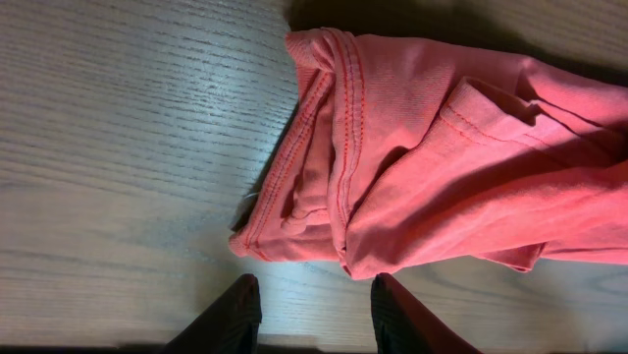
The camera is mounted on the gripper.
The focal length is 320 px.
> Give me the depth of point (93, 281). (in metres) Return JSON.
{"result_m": 0.241}
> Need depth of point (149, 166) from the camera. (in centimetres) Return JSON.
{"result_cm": 18.5}
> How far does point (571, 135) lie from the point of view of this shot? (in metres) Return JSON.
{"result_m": 0.168}
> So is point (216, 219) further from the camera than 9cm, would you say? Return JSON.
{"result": true}
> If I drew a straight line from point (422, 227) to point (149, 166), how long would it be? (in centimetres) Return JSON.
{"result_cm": 16.9}
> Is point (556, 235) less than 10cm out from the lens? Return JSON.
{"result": false}
